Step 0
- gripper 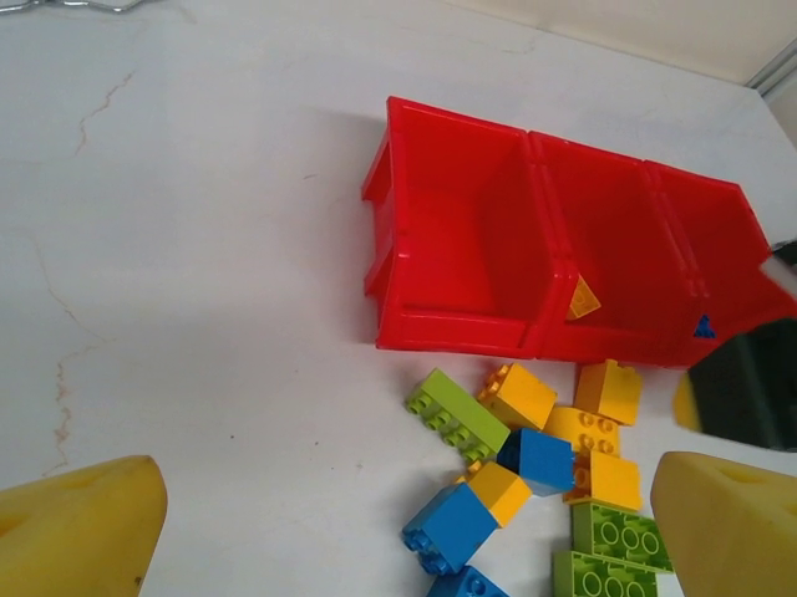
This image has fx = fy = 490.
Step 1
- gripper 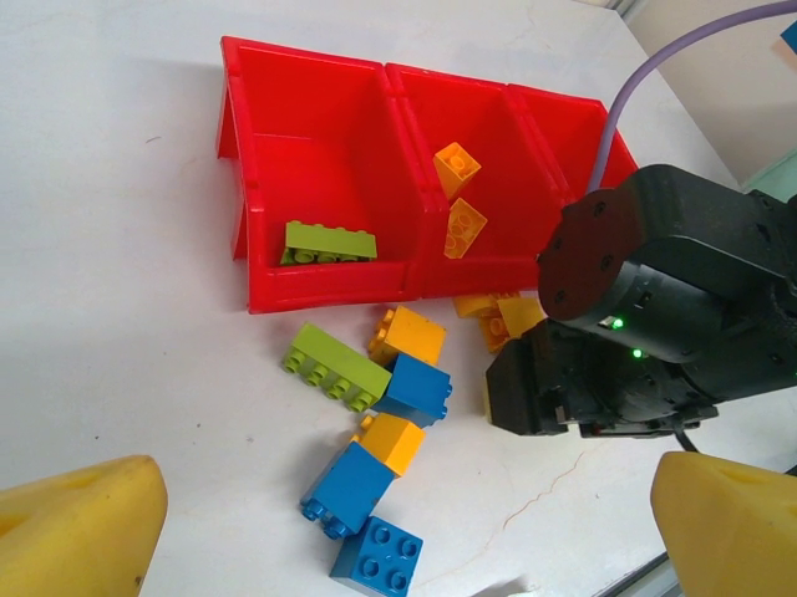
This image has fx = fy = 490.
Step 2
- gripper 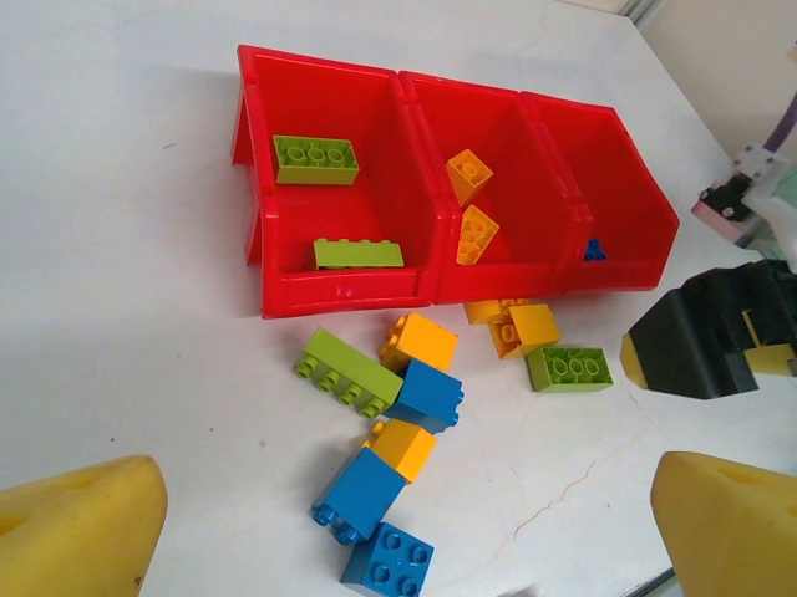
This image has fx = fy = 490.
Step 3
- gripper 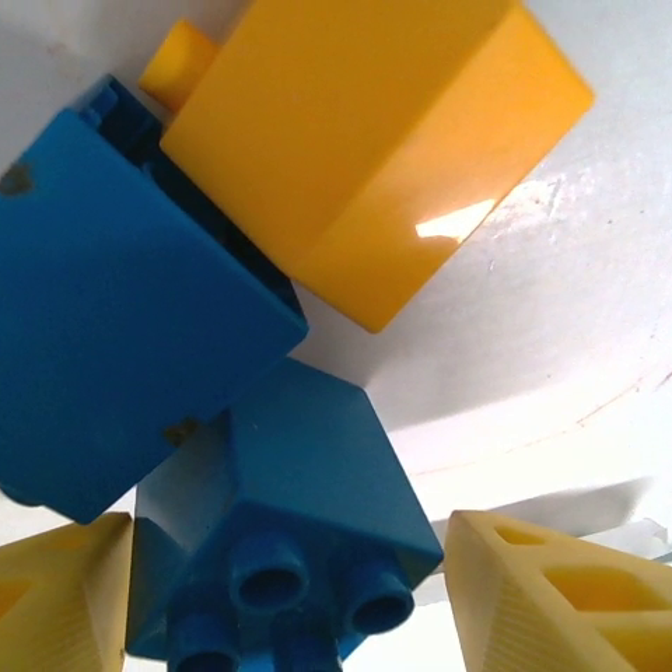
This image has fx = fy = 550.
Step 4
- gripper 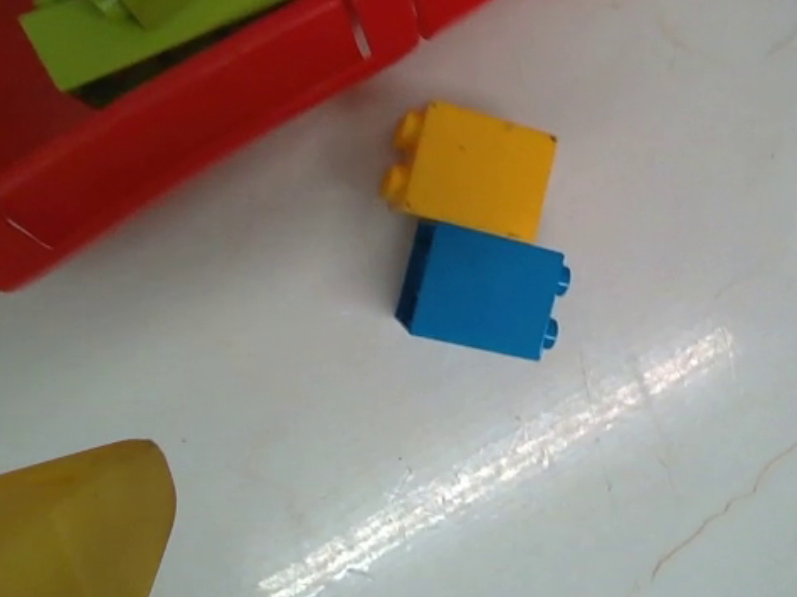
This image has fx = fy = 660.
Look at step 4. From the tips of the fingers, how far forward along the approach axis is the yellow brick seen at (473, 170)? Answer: That'd be 10.2 cm.
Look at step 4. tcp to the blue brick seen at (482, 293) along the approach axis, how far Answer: It's 8.8 cm.
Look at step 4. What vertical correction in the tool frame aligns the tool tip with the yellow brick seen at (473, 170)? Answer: Should be 0.7 cm up.
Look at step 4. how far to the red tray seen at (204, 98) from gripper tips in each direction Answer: Go 6.9 cm to the left, 3.2 cm up and 8.3 cm forward.
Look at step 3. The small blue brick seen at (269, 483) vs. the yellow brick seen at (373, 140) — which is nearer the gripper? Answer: Looks like the small blue brick.
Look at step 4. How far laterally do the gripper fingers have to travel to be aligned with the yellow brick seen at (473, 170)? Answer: About 0.7 cm to the left, I think.
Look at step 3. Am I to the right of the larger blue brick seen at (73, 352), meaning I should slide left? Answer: yep
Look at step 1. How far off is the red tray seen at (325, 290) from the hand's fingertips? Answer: 22.5 cm from the fingertips.
